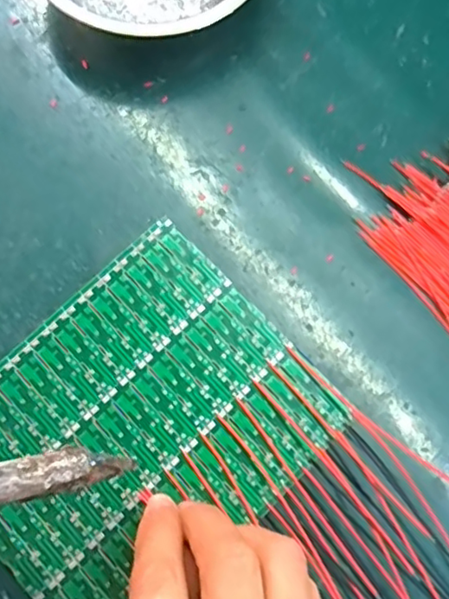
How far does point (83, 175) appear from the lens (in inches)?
11.59

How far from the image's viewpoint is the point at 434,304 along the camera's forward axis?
0.293 metres

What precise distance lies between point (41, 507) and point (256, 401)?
10.1cm

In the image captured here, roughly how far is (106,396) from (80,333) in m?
0.031

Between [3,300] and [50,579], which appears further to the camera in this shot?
[3,300]

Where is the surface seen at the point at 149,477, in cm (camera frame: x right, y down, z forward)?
(-3.3, 7.6, 26.3)

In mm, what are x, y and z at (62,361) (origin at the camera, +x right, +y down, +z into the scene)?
(-73, 28, 268)

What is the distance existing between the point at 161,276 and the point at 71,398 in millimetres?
68

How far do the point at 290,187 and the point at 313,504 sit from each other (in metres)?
0.148

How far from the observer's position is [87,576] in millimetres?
254

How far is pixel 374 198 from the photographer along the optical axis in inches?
11.88

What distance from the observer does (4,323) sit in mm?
281

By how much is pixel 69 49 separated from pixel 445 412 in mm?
263

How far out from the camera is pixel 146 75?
30.6cm

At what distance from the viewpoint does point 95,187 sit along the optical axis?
0.965 ft

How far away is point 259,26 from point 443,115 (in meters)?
0.109

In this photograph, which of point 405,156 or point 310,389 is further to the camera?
point 405,156

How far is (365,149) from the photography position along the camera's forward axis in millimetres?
306

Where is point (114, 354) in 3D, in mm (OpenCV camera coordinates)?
(-50, 25, 269)

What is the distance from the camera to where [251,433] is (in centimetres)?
26.7

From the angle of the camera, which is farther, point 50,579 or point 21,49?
point 21,49
